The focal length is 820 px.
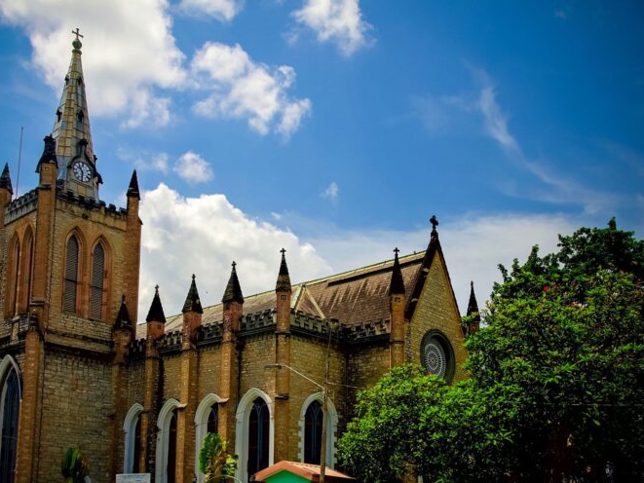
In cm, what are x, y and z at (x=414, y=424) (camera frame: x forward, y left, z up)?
(3207, -359, -709)

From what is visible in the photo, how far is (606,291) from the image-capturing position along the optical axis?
32.2 meters

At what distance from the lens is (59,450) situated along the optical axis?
4125 cm

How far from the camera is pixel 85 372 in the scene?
143 feet

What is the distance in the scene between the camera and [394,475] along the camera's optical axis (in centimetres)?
3284

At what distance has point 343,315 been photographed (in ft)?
139

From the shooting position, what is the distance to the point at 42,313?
42.2 metres

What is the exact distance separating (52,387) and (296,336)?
539 inches

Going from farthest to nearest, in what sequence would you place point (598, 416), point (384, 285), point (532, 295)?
1. point (384, 285)
2. point (532, 295)
3. point (598, 416)

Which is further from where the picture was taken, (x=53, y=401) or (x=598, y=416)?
(x=53, y=401)

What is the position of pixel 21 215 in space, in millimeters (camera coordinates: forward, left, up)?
(46028, 16983, 1461)

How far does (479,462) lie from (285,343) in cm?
1061

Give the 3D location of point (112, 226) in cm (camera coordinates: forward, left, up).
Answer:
(4776, 1225, 88)

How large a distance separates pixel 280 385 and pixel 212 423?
5556 millimetres

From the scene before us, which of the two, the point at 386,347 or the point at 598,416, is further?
the point at 386,347

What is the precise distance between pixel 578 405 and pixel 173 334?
70.6 feet

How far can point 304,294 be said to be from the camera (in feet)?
145

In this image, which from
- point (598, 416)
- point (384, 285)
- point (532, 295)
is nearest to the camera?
point (598, 416)

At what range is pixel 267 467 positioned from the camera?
33.9 metres

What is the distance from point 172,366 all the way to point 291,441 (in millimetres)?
9082

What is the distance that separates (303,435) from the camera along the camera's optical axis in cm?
3718

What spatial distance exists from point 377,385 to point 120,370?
55.0 ft

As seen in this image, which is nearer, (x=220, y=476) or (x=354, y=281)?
(x=220, y=476)
